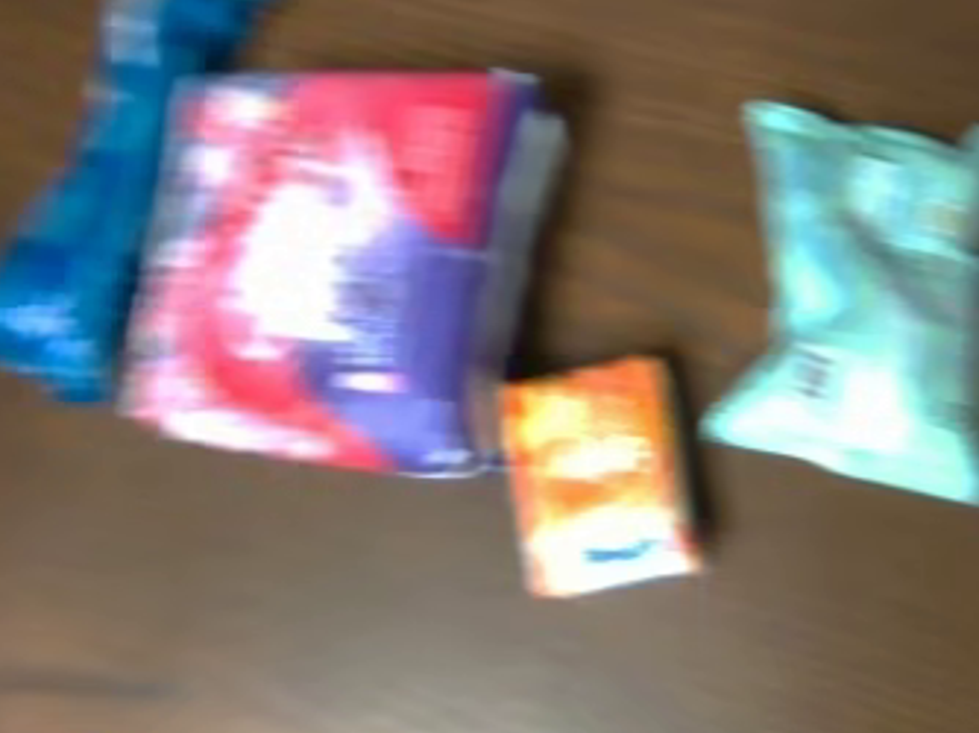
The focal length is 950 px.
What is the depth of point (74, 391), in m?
0.376
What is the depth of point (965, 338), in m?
0.300
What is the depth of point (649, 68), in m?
0.354
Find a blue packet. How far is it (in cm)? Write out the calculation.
Position in the image: (857, 400)
Edges: (846, 474), (885, 130)
Span in the image = √((885 - 846)² + (474 - 130)²) = 346 px
Actual span ≈ 11.6 cm
Depth = focal length · actual span / span in the image = 950 · 11.6 / 346 = 31.8 cm
